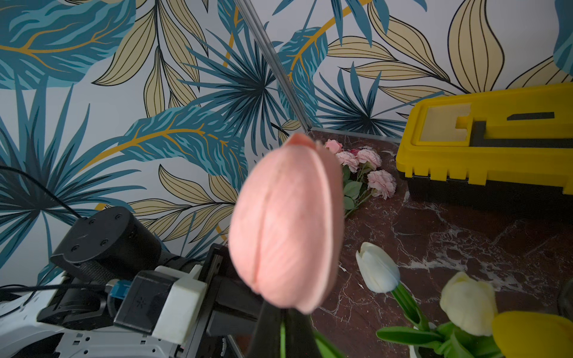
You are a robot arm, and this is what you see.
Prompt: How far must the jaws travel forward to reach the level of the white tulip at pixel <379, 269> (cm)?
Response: 7.5 cm

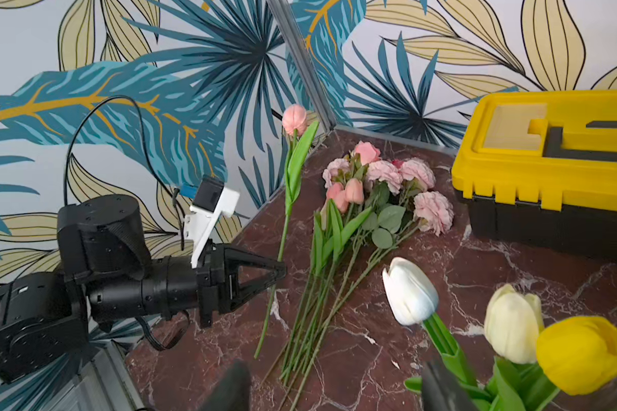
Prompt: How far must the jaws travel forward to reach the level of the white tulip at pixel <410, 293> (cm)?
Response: 12.3 cm

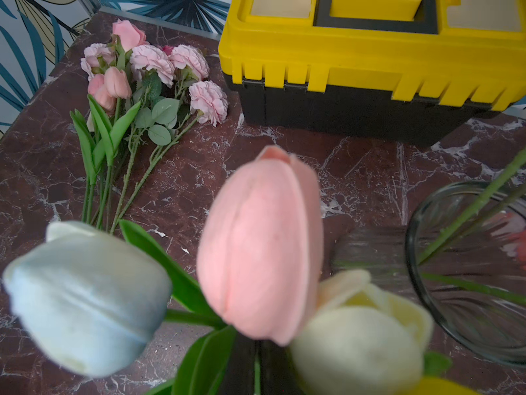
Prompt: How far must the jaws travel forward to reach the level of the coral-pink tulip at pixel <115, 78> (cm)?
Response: 32.5 cm

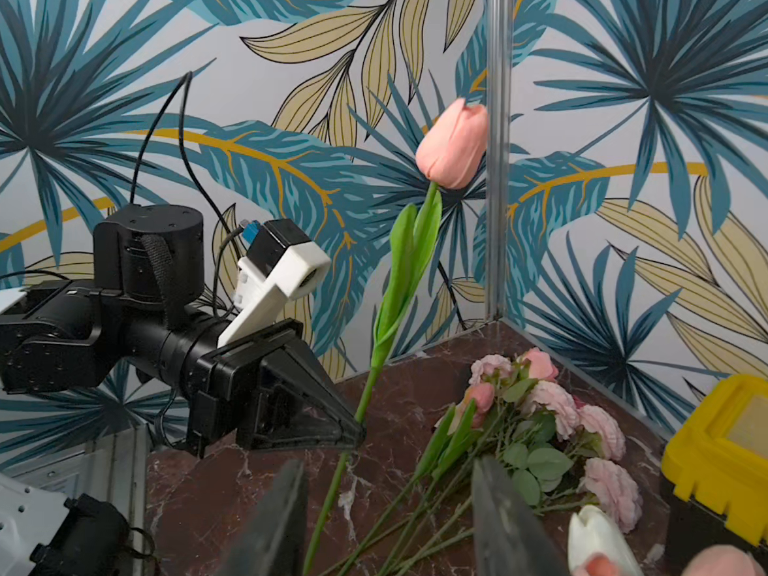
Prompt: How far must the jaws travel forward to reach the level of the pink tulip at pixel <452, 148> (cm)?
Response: 15.9 cm

